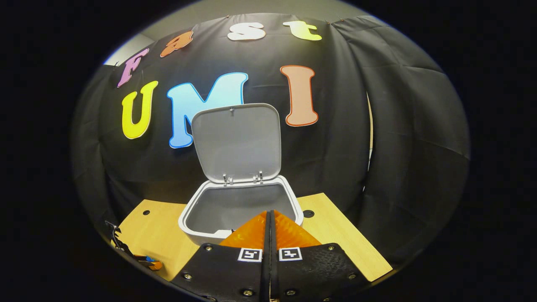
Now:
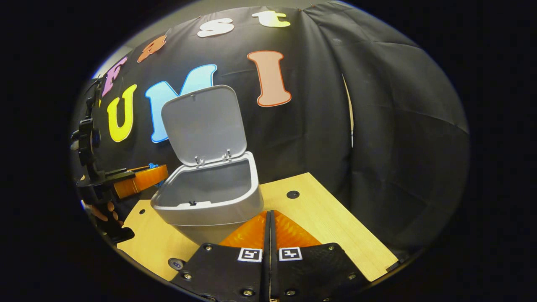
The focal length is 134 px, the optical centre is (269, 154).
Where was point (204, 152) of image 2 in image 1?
[233, 170]
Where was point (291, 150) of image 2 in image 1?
[310, 170]
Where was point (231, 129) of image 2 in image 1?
[268, 151]
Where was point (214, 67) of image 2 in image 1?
[245, 76]
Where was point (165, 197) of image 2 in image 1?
[192, 217]
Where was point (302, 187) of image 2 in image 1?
[316, 206]
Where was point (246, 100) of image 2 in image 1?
hidden
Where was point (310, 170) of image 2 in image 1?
[325, 191]
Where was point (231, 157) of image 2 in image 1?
[262, 180]
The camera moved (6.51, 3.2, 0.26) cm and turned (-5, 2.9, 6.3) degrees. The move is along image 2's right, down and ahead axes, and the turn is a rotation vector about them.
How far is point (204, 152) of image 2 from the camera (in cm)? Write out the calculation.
Same point in image 1: (233, 170)
Lens distortion: too large to triangulate
Depth ≈ 30.0 cm
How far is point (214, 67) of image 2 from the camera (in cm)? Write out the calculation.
Same point in image 1: (245, 76)
Lens distortion: too large to triangulate
Depth ≈ 38.8 cm
